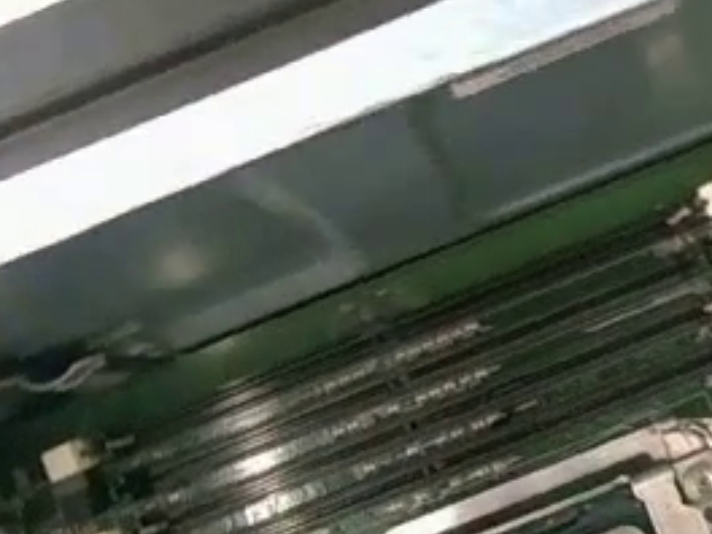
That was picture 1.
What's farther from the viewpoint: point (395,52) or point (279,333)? point (279,333)
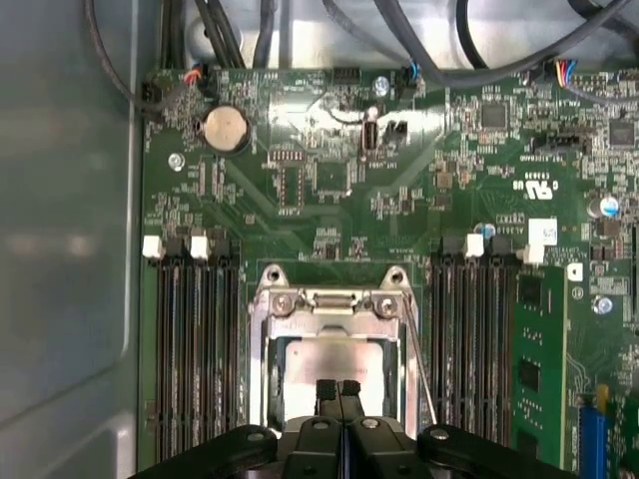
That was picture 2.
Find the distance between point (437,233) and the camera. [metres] roughly 0.180 m
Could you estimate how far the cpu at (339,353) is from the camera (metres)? roughly 0.172 m
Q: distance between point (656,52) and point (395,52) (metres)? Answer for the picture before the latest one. roughly 0.074 m
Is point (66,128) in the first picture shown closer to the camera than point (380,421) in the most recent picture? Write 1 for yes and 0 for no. 1
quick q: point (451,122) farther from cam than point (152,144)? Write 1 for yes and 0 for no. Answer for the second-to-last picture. 1
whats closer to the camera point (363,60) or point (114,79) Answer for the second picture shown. point (114,79)
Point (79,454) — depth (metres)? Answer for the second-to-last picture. roughly 0.228 m
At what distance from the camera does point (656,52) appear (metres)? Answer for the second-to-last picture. roughly 0.151 m
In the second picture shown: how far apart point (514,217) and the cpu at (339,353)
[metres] roughly 0.100 m
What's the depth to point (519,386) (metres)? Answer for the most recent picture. roughly 0.164 m
